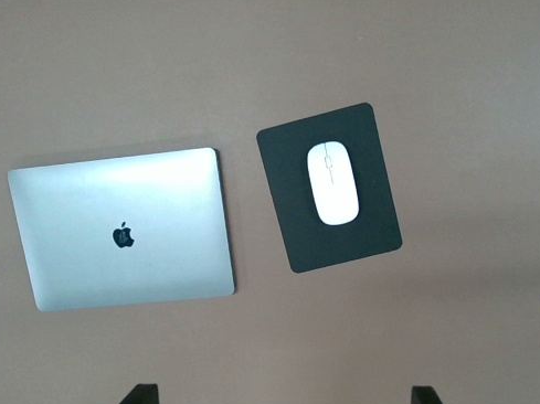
### If a short strip of tape had to go all the way around its width, which is it more likely to reach around, the white mouse located at 331,176 or the laptop located at 127,230?
the white mouse

### Which should a helper touch first if told to work through the objects from left to right in this photo, the white mouse located at 331,176 or the laptop located at 127,230?
the laptop

### If the laptop located at 127,230 were pushed sideways until it fit snugly against the white mouse located at 331,176, which way would it travel in the photo, left or right?
right

### If one were laid flat on top of the other, which could end up completely hidden from above, the laptop located at 127,230 or the white mouse located at 331,176?
the white mouse

